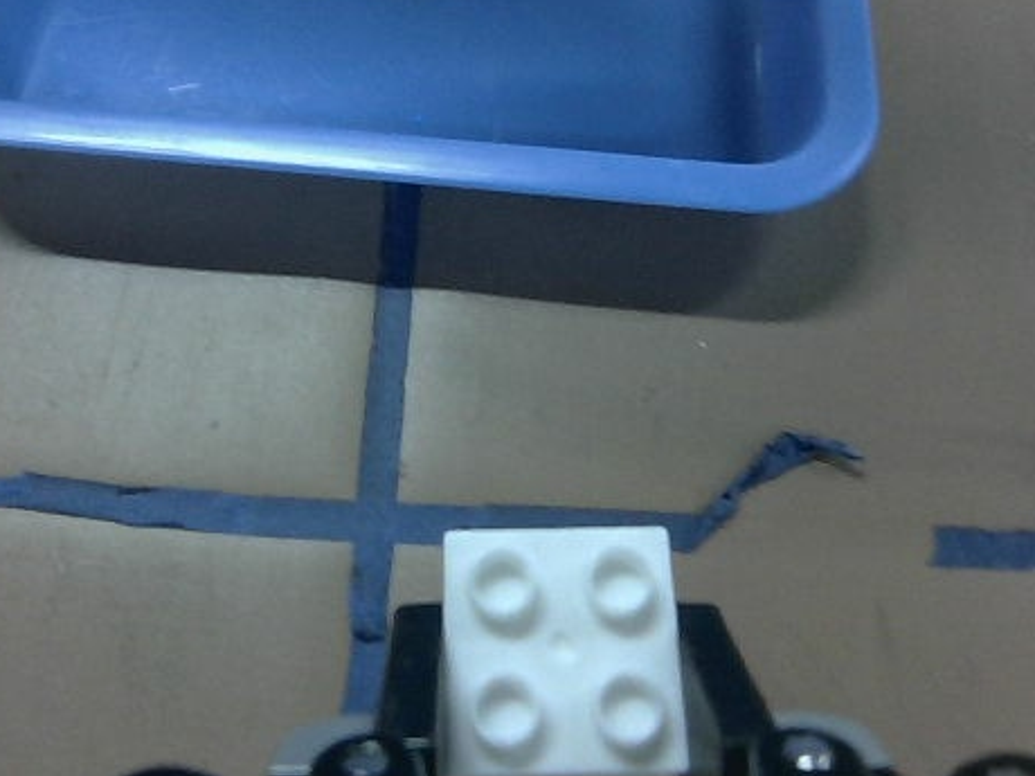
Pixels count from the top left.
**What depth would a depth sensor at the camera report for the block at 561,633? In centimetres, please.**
14.3 cm

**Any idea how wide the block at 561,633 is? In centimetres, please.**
3.2 cm

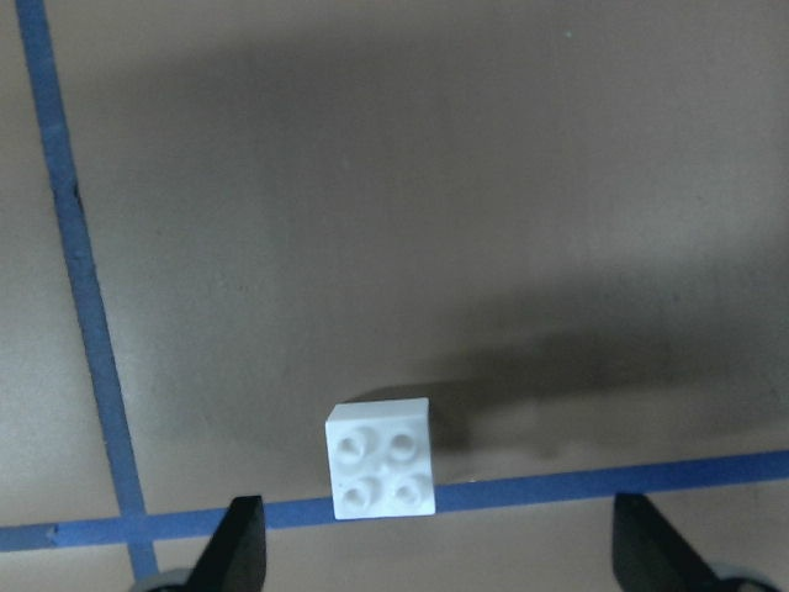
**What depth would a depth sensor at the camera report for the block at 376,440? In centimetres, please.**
16.9 cm

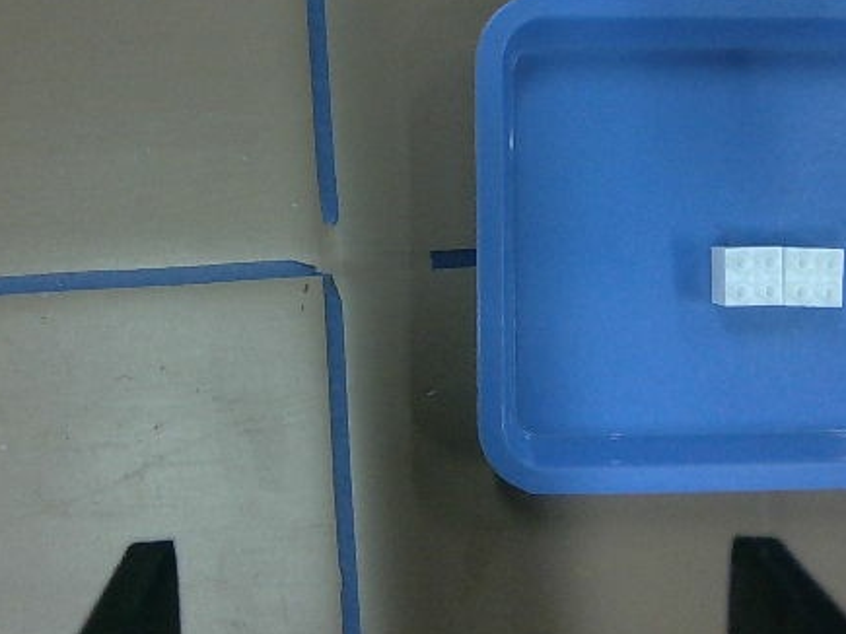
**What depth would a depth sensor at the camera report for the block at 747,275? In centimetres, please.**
49.0 cm

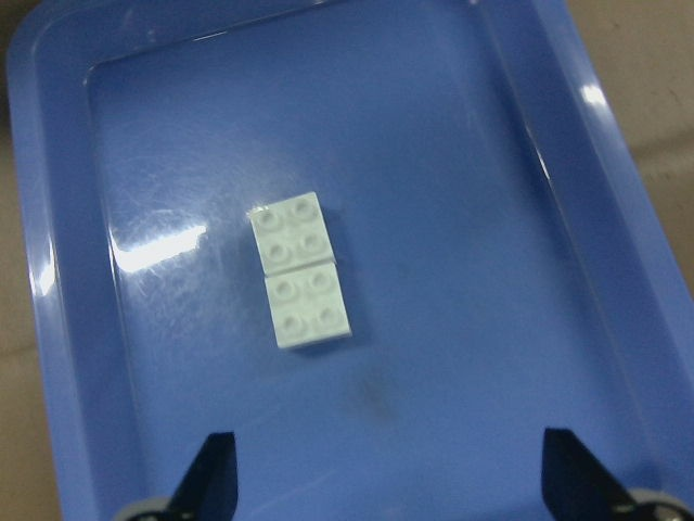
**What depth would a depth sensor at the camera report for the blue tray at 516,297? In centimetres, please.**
23.5 cm

